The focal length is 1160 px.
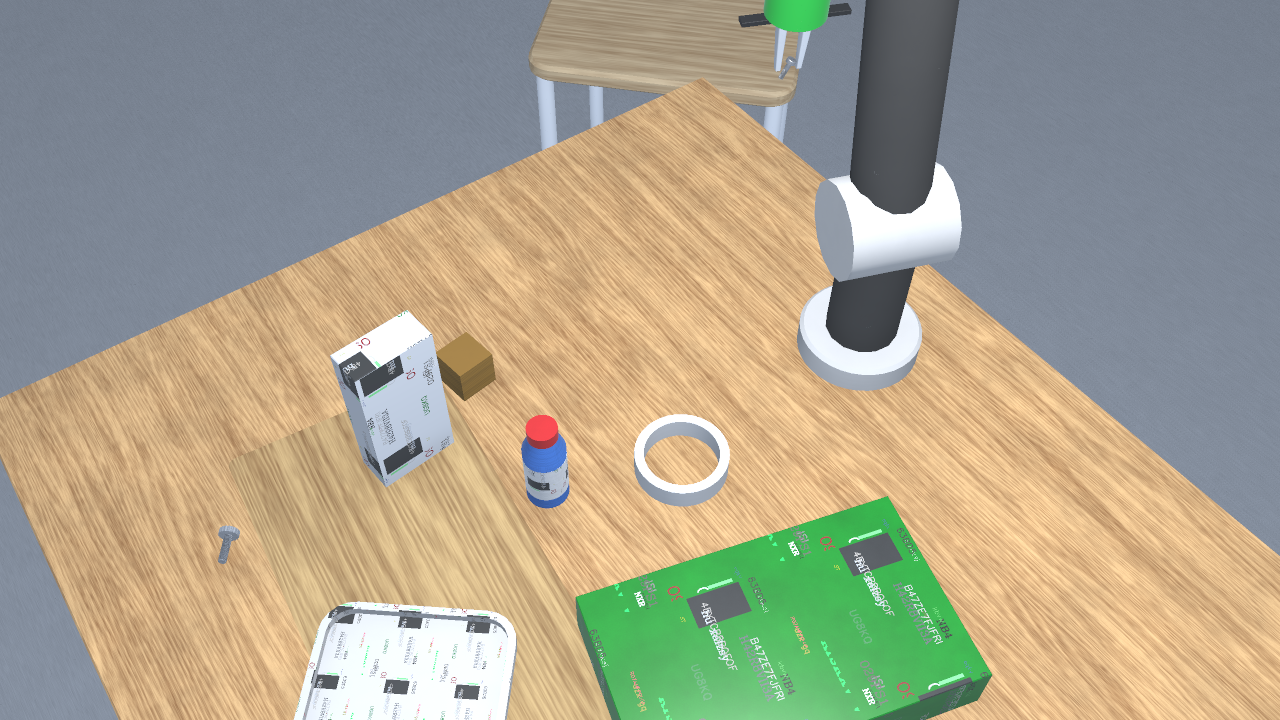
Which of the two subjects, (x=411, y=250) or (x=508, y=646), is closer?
(x=508, y=646)

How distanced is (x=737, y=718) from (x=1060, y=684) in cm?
30.4

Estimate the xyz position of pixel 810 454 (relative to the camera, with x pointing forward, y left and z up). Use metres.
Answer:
(1.184, -0.174, -0.096)

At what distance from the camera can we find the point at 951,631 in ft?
3.280

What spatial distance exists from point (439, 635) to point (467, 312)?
1.290 ft

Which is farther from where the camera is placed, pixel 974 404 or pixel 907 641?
pixel 974 404

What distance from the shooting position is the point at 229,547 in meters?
1.102

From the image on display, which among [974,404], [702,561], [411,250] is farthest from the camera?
[411,250]

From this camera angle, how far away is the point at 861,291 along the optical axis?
3.796ft

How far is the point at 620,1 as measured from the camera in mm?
1989

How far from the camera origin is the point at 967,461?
46.44 inches

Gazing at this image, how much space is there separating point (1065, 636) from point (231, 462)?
82.1 cm

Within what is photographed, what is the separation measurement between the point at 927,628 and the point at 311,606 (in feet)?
1.821

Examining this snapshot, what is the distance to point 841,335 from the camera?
121.9 centimetres

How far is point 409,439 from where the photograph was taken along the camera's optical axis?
1.129m

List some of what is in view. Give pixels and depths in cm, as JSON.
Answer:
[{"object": "box", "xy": [787, 630], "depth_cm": 99.9}]

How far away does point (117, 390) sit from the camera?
1229mm

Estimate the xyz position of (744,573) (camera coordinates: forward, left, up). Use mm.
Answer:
(1034, -93, -190)
